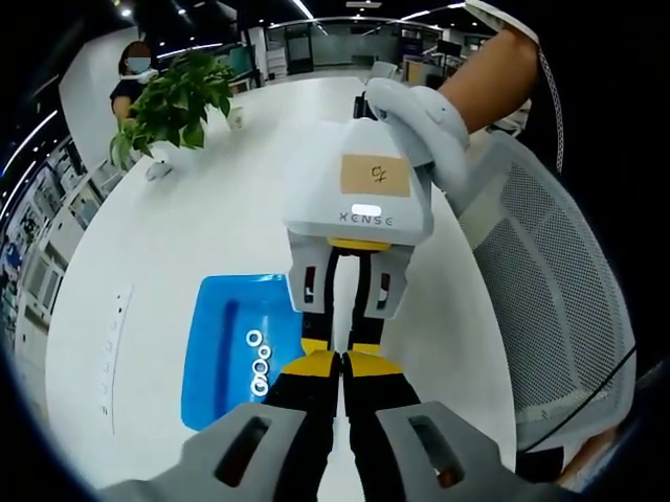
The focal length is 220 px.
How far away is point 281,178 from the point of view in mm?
407

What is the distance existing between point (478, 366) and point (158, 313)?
43.4 centimetres

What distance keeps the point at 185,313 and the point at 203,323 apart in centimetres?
8.2

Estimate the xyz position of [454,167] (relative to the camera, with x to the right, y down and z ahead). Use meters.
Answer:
(0.044, -0.032, 0.072)

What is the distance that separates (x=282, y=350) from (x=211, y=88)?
573 mm

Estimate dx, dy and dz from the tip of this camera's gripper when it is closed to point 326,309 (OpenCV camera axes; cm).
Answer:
(-1.3, -1.8, 3.9)

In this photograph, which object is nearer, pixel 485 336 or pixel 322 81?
pixel 485 336

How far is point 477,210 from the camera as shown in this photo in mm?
320

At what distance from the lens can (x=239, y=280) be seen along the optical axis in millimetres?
215

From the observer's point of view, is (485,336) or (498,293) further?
(498,293)

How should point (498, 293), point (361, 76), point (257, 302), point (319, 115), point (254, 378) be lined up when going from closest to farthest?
point (254, 378)
point (257, 302)
point (498, 293)
point (319, 115)
point (361, 76)

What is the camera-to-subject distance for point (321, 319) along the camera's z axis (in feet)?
0.51

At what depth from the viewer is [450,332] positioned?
219 mm

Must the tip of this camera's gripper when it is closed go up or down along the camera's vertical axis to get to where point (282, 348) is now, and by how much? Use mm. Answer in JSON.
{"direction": "down", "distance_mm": 46}

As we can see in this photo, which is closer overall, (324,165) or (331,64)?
(324,165)

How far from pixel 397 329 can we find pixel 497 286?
194mm

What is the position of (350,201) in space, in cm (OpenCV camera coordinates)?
(0.4, -1.7, 7.4)

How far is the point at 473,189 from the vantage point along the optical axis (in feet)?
1.03

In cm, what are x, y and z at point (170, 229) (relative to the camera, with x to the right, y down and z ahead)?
(-33.7, -4.5, 34.5)

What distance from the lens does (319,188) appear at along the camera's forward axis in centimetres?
7.5

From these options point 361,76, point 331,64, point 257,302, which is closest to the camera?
point 257,302

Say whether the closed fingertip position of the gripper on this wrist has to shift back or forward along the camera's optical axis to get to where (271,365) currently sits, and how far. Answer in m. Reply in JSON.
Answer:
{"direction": "forward", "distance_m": 0.090}

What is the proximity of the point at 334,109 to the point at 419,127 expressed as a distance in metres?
0.76

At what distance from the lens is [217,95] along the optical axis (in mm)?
376

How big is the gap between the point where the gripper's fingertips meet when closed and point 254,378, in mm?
142

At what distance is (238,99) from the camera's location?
103.7cm

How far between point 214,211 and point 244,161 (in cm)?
17.9
